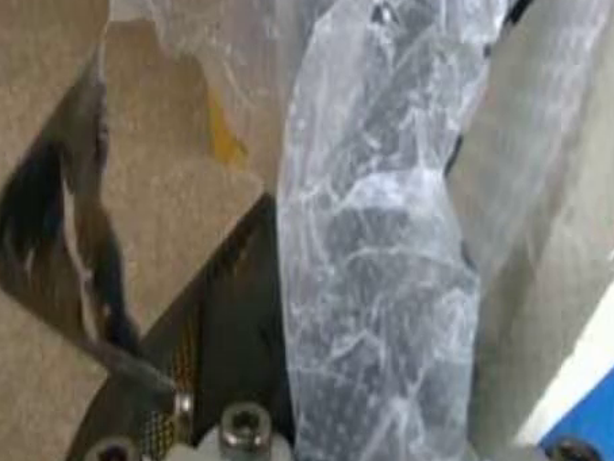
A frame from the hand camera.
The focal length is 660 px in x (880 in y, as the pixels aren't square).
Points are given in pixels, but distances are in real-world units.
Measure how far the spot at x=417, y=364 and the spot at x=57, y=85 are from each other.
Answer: About 55.3 centimeters.
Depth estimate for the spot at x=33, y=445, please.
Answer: About 43.5 centimeters.
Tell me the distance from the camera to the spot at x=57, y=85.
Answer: About 58.5 centimeters.
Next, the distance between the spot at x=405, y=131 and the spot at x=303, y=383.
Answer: About 3.5 centimeters.
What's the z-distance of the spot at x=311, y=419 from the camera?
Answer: About 10.6 centimeters.
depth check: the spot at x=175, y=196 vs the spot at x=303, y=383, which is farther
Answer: The spot at x=175, y=196.
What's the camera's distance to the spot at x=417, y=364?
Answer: About 10.2 centimeters.
